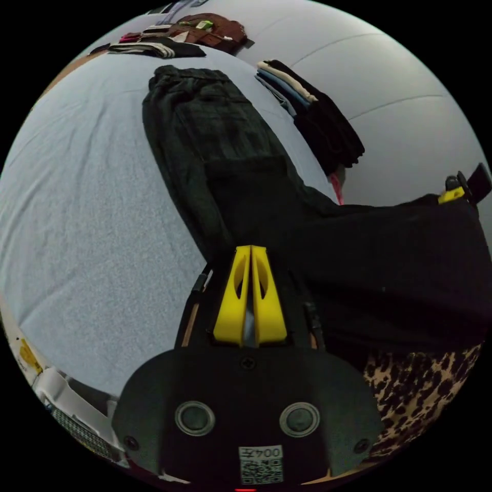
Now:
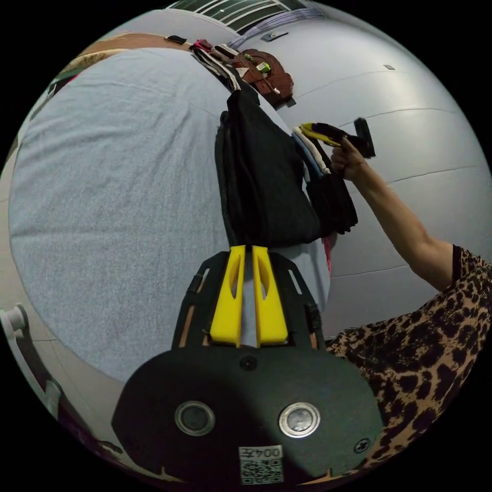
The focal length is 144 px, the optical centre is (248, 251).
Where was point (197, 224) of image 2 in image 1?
[140, 226]
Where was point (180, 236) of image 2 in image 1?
[124, 251]
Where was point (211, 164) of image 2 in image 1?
[141, 144]
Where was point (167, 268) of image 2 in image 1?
[125, 292]
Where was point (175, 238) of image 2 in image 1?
[119, 256]
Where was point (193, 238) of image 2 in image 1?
[140, 245]
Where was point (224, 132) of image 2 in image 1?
[150, 100]
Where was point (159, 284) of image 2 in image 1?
[124, 311]
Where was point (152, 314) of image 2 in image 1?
[131, 340]
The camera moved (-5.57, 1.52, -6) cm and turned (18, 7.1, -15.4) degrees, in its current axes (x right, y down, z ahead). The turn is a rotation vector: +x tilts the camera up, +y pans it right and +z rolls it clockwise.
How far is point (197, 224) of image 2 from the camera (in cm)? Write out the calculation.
Same point in image 1: (140, 226)
Lens distortion: too large to triangulate
Depth by eye ≈ 17.5 cm
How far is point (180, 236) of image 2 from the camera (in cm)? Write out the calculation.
Same point in image 1: (124, 251)
Lens distortion: too large to triangulate
Depth by eye ≈ 15.5 cm
